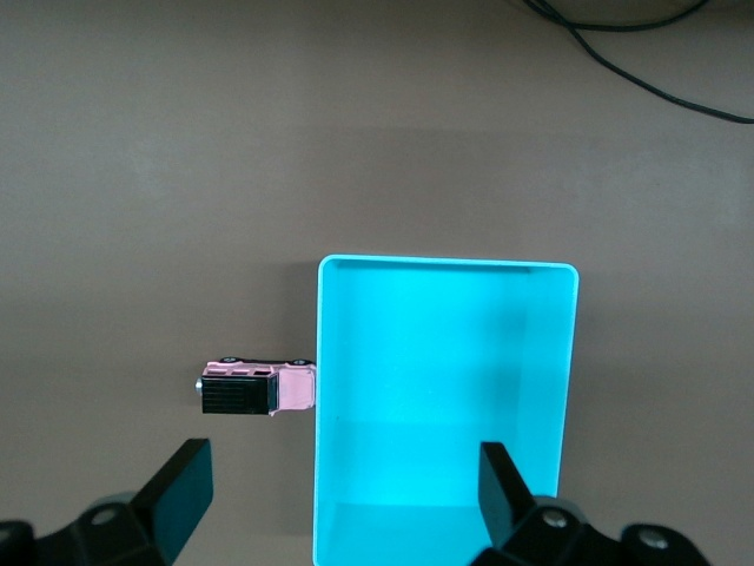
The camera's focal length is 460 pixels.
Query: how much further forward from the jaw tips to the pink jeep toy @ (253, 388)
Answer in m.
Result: 0.312 m
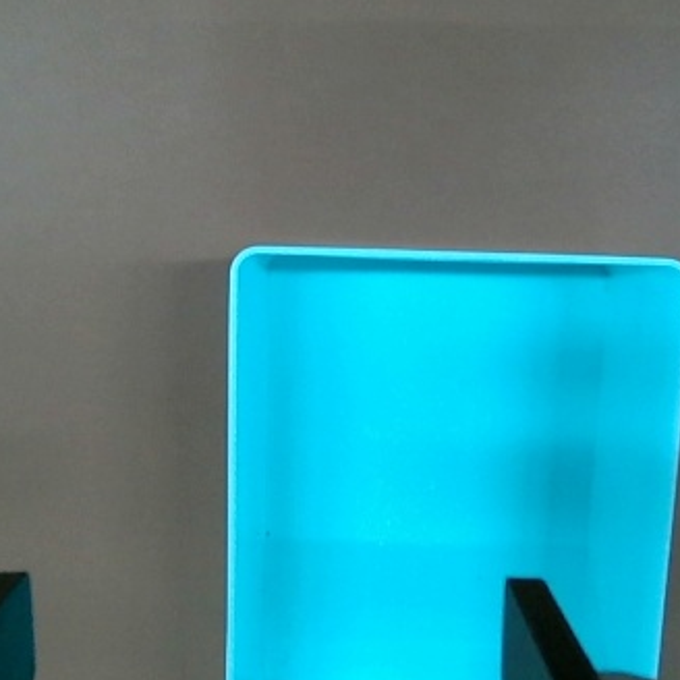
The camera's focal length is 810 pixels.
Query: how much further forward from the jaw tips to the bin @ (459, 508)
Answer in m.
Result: 0.357 m
